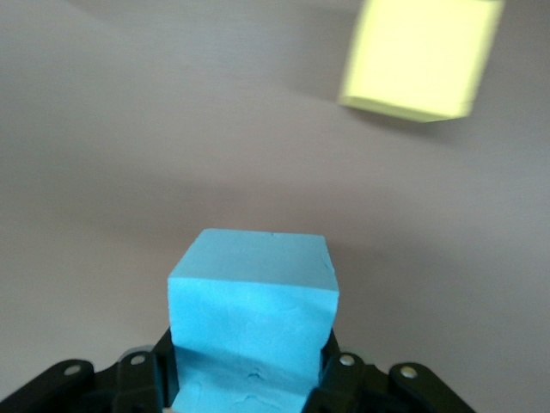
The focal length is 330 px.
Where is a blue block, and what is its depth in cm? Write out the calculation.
Pixel: (253, 296)
Endpoints: (170, 320), (333, 320)
Apparent size = 333 - 170 = 163 px
True size ≈ 5.9 cm
Depth = focal length × true size / apparent size = 330 × 5.9 / 163 = 11.9 cm
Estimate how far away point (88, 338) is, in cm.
31.0
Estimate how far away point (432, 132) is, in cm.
24.1
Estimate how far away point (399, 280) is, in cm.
26.7
